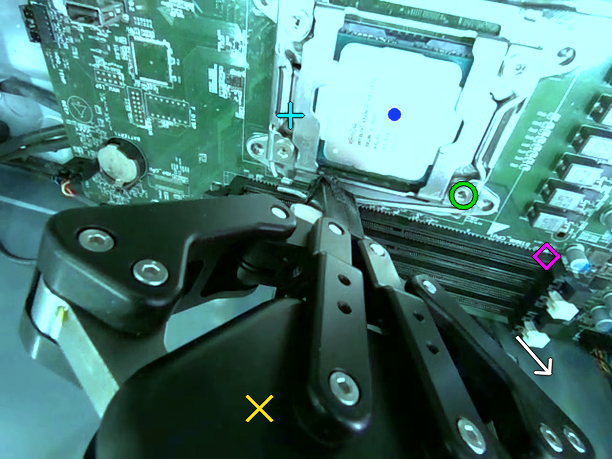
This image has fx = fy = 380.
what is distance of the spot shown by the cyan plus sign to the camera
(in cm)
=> about 14.0 cm
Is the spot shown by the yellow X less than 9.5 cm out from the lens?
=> yes
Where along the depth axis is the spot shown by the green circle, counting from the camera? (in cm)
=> about 14.4 cm
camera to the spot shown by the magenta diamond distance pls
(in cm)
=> about 15.6 cm
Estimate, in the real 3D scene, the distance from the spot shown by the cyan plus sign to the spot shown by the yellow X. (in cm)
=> about 10.6 cm
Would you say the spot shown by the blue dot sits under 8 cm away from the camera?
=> no
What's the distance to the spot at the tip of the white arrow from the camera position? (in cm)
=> about 17.0 cm
